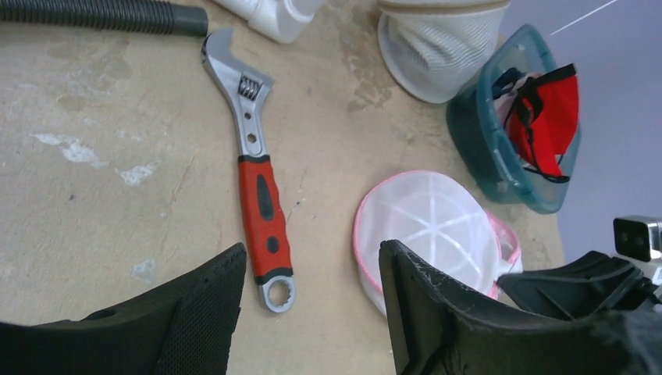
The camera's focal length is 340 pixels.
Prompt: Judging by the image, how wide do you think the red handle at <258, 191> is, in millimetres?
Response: 34

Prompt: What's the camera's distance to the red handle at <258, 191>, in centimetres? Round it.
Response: 28

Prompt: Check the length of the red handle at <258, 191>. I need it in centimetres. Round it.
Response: 10

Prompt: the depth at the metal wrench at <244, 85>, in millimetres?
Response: 300

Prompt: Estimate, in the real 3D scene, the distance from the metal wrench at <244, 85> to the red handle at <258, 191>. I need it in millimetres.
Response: 97

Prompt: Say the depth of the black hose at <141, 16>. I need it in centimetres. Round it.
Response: 25

